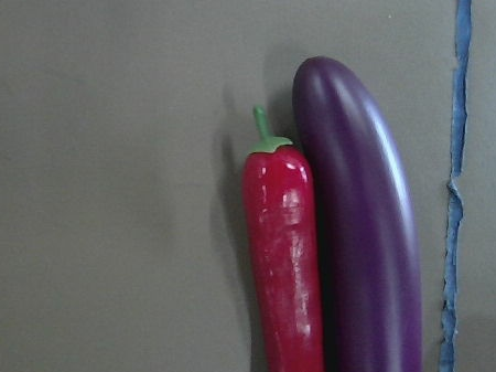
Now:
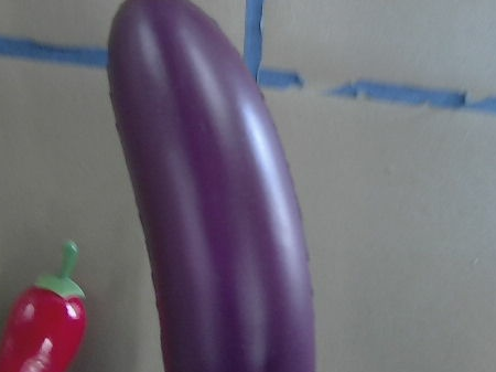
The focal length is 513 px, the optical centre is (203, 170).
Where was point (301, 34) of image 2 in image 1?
out of view
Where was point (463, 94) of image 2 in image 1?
out of view
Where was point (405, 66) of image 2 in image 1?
out of view
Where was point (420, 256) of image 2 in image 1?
out of view
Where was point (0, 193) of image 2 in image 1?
[246, 99]
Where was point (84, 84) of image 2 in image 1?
out of view
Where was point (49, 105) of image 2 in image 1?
[285, 14]
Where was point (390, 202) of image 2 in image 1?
out of view
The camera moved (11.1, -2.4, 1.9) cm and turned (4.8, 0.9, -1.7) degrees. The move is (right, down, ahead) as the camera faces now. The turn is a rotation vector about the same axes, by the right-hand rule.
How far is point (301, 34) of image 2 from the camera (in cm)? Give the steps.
In image 1: out of view, so can't triangulate
Estimated depth ≈ 26.3 cm
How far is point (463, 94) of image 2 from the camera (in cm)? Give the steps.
In image 1: out of view, so can't triangulate
Estimated depth ≈ 27.5 cm
